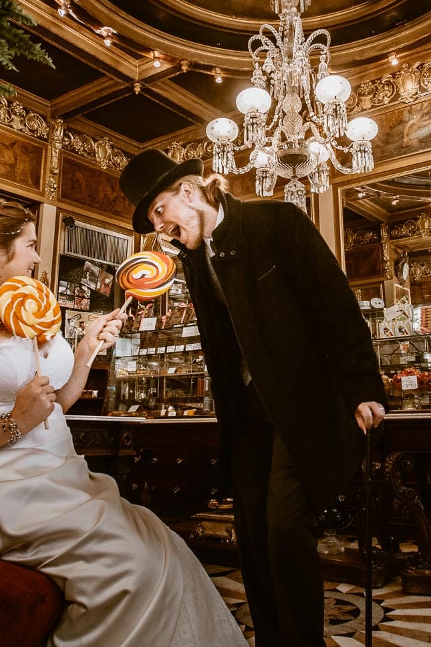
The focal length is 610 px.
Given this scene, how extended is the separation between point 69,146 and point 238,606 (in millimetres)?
6354

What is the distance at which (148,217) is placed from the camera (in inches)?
89.1

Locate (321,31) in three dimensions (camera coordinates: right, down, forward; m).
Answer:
(0.96, -2.65, 5.19)

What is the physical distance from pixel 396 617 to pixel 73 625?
236 centimetres

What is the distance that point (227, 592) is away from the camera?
12.3ft

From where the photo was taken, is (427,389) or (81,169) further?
(81,169)

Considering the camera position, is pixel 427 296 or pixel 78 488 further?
pixel 427 296

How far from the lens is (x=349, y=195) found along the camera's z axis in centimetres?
729

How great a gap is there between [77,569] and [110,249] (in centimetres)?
754

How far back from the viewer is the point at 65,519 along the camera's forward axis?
1.42m

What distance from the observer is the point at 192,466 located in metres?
5.43

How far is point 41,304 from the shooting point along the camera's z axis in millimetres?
1701

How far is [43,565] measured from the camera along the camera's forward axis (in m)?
1.39

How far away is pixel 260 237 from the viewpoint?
2070 mm

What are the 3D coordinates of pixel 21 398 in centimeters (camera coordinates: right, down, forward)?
(-44, 16, 150)

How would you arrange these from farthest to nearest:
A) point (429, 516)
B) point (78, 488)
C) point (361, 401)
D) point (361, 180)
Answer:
1. point (361, 180)
2. point (429, 516)
3. point (361, 401)
4. point (78, 488)

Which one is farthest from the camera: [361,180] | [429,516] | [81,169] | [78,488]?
[81,169]

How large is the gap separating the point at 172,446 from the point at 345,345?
12.2 feet

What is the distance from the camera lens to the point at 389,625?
3123mm

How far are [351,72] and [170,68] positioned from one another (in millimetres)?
2154

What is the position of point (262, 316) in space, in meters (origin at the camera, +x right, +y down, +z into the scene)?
(0.16, -0.03, 2.00)

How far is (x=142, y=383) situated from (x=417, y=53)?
4727 mm

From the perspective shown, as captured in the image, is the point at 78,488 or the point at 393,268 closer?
the point at 78,488
